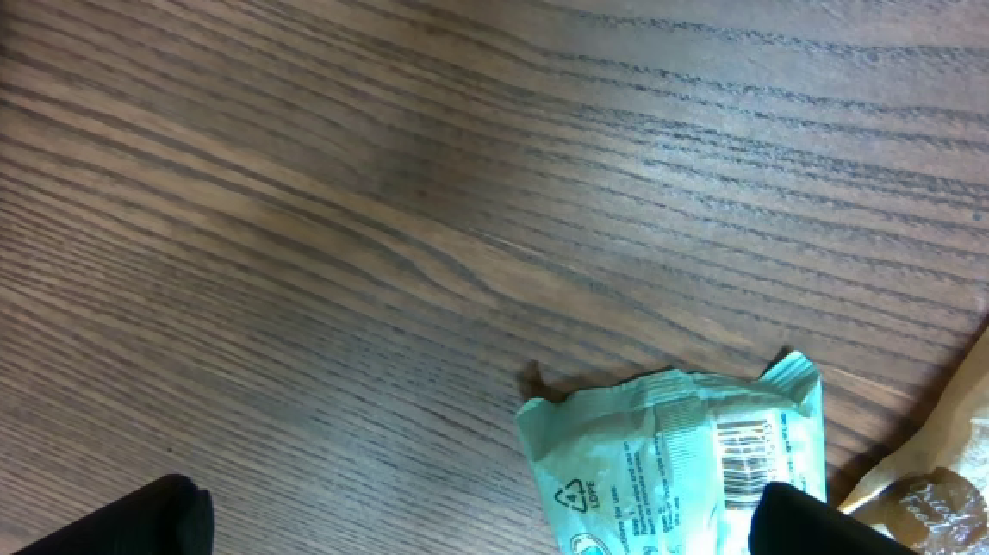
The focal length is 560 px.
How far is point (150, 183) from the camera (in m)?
0.165
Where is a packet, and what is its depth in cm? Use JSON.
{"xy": [659, 454], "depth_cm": 15.1}
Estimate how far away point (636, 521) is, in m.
0.151
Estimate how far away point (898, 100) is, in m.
0.138
